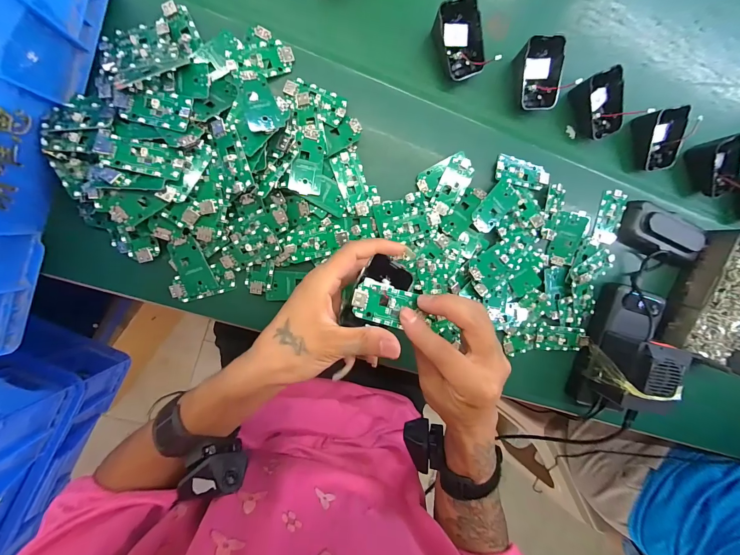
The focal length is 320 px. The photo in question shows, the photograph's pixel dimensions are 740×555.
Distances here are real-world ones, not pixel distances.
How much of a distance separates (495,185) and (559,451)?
681mm

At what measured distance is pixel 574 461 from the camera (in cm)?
67.6

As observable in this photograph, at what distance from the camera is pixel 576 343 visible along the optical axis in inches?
15.81

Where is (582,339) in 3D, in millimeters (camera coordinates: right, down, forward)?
(265, 78, 401)

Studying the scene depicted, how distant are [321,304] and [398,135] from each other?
8.55 inches

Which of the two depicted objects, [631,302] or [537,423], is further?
[537,423]

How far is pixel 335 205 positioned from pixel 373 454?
12.86 inches

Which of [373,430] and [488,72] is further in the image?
[373,430]

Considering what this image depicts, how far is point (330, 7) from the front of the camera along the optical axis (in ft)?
1.14

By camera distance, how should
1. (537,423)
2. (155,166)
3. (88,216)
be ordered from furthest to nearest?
(537,423)
(88,216)
(155,166)

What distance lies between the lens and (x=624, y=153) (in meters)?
0.41

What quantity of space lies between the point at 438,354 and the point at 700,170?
444mm

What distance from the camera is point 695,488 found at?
20.06 inches

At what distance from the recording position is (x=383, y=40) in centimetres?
35.7

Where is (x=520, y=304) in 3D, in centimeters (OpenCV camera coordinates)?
(18.1, 3.3, 38.7)

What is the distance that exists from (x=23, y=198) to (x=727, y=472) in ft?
3.15

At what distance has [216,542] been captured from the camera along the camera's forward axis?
238 millimetres

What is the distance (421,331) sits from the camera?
251 millimetres

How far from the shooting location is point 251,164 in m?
0.30

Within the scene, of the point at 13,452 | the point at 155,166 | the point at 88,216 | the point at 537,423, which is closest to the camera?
the point at 155,166

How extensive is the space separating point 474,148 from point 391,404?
0.36 m

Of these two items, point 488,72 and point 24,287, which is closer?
point 24,287

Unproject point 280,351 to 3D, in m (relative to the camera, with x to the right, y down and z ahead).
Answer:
(-0.065, 0.054, 0.233)
